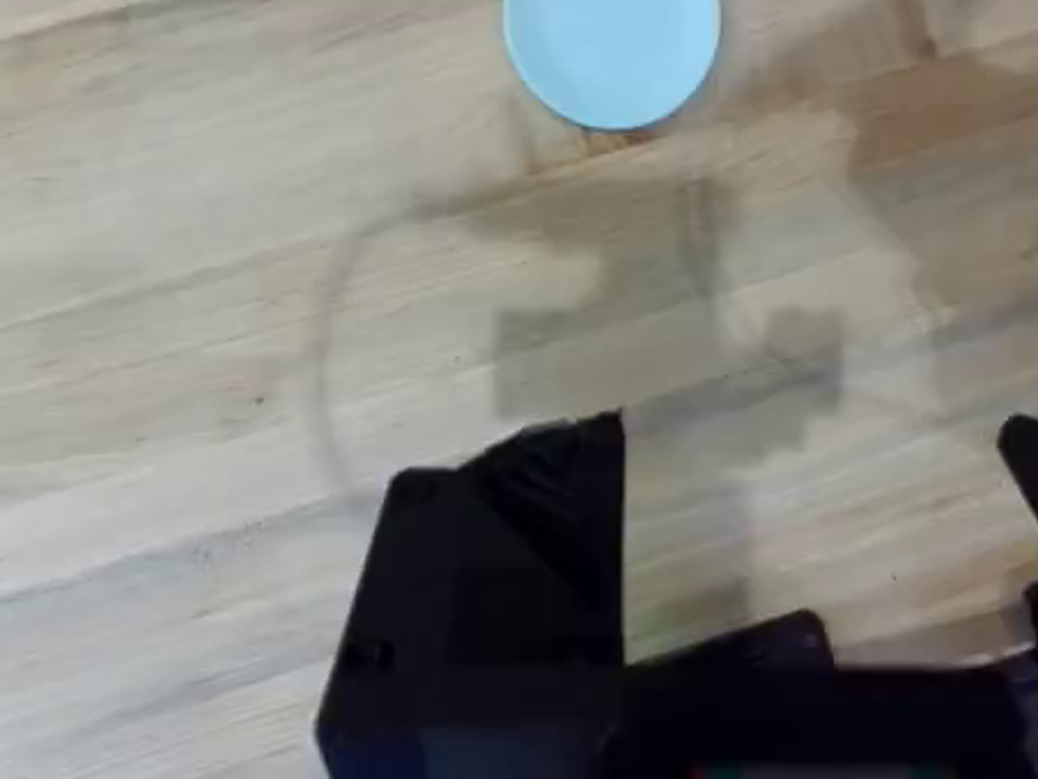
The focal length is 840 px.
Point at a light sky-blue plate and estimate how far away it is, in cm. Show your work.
Pixel: (609, 17)
Opposite edges: (506, 41), (717, 41)
Size in the image = 717 - 506 = 211 px
Physical size ≈ 11.2 cm
Distance = focal length × physical size / size in the image = 840 × 11.2 / 211 = 44.6 cm
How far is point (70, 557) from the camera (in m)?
0.46
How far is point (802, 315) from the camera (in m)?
0.48
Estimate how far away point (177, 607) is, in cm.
46.9
